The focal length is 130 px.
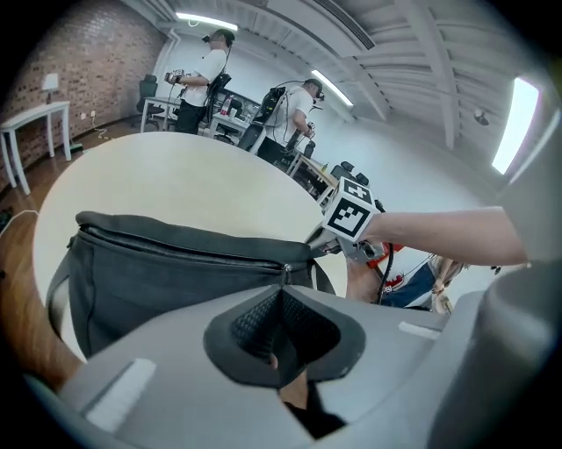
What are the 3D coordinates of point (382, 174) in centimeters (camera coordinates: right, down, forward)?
(234.7, -110.5, 253.6)

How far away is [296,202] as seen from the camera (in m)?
0.62

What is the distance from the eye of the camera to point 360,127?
3071 mm

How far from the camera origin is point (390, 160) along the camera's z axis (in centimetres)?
236.9

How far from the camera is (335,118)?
3.58m

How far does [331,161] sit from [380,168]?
164.5 centimetres

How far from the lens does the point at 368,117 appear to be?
2726 millimetres

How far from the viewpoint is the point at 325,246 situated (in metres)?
0.30

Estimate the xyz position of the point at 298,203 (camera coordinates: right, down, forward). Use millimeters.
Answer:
(80, -88, 618)

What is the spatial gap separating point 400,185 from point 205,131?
526.0 centimetres

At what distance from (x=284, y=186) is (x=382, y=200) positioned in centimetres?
289.2

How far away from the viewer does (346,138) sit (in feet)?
11.39

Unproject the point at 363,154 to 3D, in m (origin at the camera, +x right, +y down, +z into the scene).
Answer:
(2.191, -1.816, 2.986)

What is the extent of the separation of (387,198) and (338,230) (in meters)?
3.16

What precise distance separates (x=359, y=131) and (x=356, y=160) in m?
1.01

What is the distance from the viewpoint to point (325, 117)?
11.655 feet

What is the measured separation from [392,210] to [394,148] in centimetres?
147.7

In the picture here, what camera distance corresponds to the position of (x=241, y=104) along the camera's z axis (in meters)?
3.04
